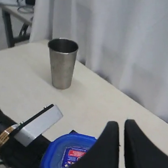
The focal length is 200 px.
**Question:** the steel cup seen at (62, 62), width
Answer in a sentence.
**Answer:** A gripper closing on the steel cup seen at (62, 62) needs an opening of about 76 mm.

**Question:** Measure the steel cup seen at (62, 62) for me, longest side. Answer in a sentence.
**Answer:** The length of the steel cup seen at (62, 62) is about 173 mm.

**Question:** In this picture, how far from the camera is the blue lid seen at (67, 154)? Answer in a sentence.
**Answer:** The blue lid seen at (67, 154) has a depth from the camera of 297 mm.

